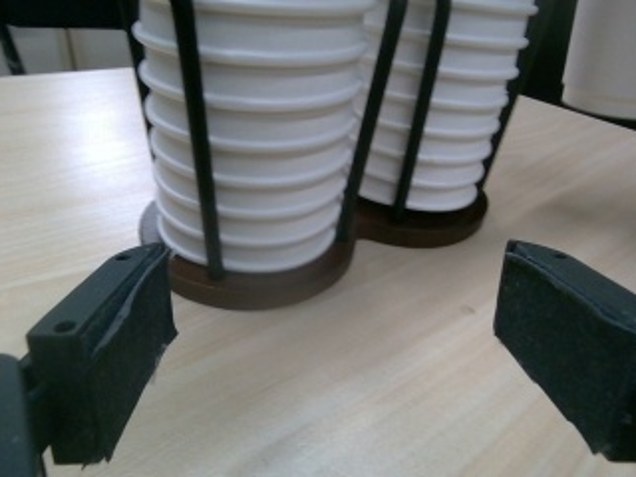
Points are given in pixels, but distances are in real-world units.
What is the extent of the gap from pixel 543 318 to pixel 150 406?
12.0cm

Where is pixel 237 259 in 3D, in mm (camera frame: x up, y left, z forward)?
(-9, 34, 178)

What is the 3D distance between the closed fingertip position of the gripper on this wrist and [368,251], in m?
0.116

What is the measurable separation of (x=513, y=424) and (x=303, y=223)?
105 mm

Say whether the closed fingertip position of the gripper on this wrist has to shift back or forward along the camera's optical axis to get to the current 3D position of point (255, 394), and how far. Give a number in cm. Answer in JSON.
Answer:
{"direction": "forward", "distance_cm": 3.5}

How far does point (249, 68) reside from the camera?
5.28 inches

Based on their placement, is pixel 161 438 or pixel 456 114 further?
pixel 456 114

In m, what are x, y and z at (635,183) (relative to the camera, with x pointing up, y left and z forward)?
(0.041, -0.237, 0.336)

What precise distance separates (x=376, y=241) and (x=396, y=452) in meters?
0.117

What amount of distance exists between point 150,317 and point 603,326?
0.081 meters

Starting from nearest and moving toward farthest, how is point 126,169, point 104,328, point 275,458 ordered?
1. point 104,328
2. point 275,458
3. point 126,169

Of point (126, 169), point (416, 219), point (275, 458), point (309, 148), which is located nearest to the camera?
point (275, 458)

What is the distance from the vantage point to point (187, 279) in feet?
0.584

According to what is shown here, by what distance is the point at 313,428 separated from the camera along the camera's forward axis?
0.464ft

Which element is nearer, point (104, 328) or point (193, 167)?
point (104, 328)

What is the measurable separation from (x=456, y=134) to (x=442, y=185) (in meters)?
0.027

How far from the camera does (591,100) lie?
24.4 centimetres

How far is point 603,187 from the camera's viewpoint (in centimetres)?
32.6

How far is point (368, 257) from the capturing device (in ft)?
0.731

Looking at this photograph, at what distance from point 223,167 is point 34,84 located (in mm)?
355

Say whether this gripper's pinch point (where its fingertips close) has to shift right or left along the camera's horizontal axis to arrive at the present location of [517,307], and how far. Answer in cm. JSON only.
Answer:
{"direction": "right", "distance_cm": 4.0}

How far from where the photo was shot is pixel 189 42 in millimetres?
125

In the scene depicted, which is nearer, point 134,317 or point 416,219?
point 134,317

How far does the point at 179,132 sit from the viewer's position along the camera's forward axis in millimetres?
150

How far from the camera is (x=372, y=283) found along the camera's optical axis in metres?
0.207

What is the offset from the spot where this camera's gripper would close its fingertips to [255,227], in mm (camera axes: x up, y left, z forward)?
(12, 28, 56)

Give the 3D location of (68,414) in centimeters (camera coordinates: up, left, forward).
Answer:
(-2.7, 3.9, 6.4)
